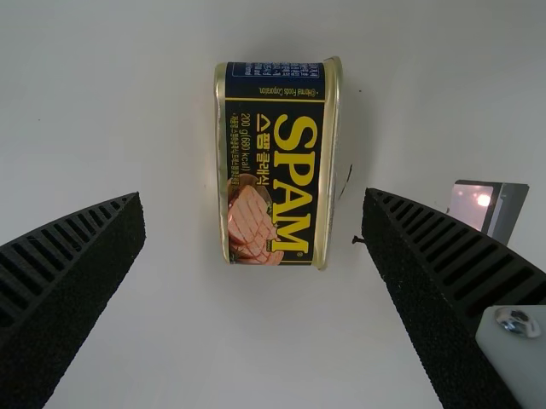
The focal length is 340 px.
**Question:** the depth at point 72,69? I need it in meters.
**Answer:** approx. 0.175m

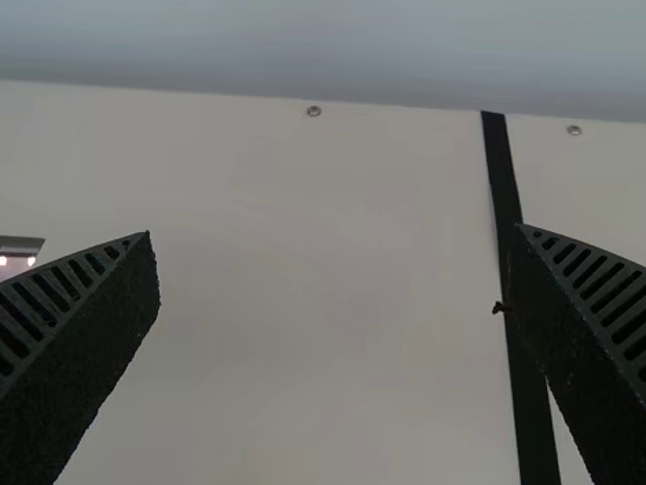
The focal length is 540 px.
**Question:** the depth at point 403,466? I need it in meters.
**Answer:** approx. 0.322m

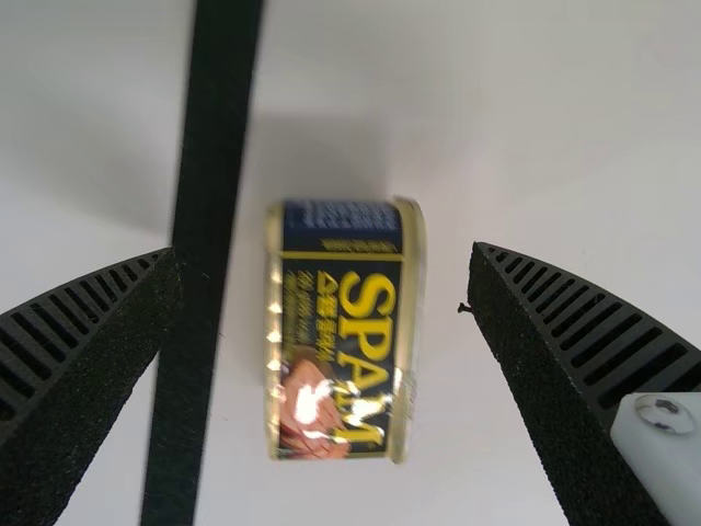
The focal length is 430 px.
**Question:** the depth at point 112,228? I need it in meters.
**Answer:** approx. 0.168m

